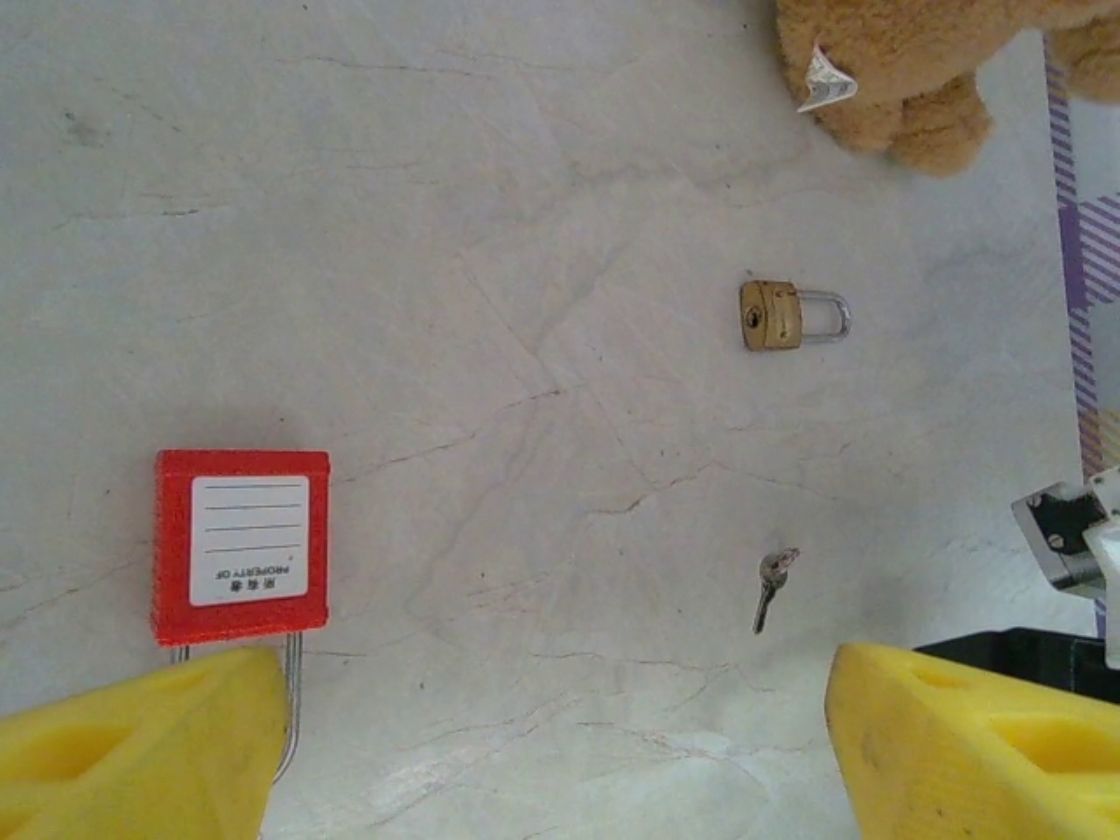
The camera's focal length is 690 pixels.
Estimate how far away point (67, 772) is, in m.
0.071
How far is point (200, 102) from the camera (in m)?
0.182
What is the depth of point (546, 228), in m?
0.244
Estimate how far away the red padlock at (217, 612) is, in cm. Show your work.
True size ≈ 4.0 cm
Endpoints: (151, 611), (328, 615)
Apparent size = √((328 - 151)² + (615 - 611)²) = 177 px
Distance = focal length × true size / apparent size = 690 × 4.0 / 177 = 15.6 cm
